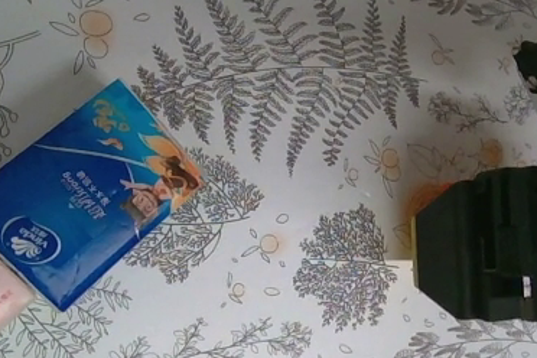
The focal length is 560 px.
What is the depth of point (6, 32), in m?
0.22
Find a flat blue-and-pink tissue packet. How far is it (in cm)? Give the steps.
Pixel: (81, 208)
Edge pixels: (4, 260), (156, 122)
Span in the image = √((156 - 4)² + (260 - 122)²) = 205 px
Physical span ≈ 7.3 cm
Distance from the camera = focal length × physical span / span in the image = 560 × 7.3 / 205 = 19.9 cm
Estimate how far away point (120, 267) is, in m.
0.24
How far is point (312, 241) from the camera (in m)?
0.28
